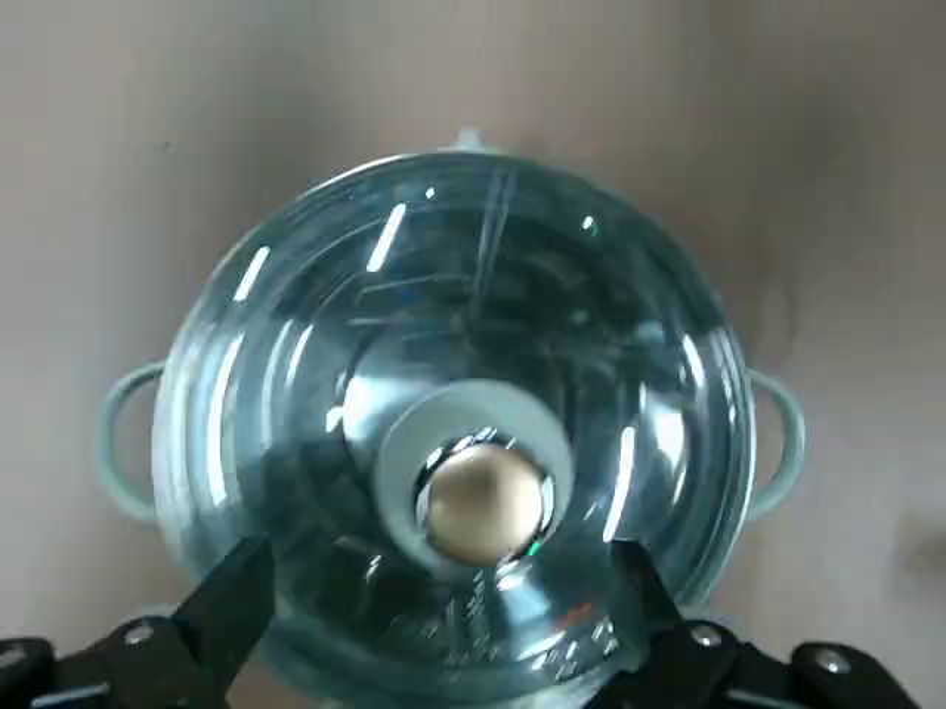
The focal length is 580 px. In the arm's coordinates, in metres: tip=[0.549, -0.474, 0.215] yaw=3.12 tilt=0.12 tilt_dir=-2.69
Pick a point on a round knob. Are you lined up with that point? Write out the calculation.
Round knob: pixel (481, 499)
Spot straight below the gripper: (442, 519)
Gap right in the picture ≈ 0.012 m
Gap up in the picture ≈ 0.005 m
Picture right, in the arm's axes = (cos(yaw), sin(yaw)) = (cos(3.12), sin(3.12)) = (-1.000, 0.022)
Picture up, in the arm's axes = (-sin(yaw), cos(yaw)) = (-0.022, -1.000)
Move = gap right × picture right + gap up × picture up = 0.012 × (-1.000, 0.022) + 0.005 × (-0.022, -1.000) = (-0.012, -0.005) m
Target = tip + move = (0.549, -0.474) + (-0.012, -0.005) = (0.537, -0.479) m
Length of the move = √((-0.012)² + (-0.005)²) = 0.013 m
Lined up (within 0.02 m)? 0.013 < 0.02, so yes
